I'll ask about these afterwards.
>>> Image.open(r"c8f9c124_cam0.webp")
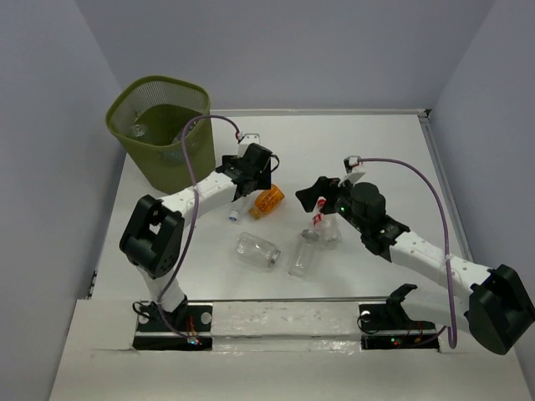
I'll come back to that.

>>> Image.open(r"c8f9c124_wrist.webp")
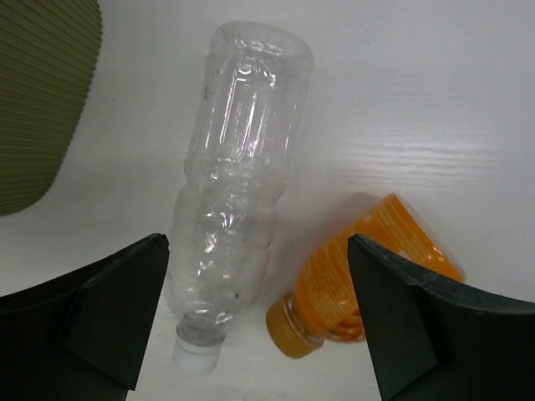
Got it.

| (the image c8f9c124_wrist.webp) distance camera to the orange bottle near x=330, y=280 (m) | 0.181 |
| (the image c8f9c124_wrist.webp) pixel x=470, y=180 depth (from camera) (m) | 0.225 |
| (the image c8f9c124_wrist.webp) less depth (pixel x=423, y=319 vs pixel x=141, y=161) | pixel x=423, y=319 |
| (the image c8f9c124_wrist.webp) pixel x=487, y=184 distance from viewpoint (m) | 0.225 |
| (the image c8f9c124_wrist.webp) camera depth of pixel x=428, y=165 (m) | 0.226 |
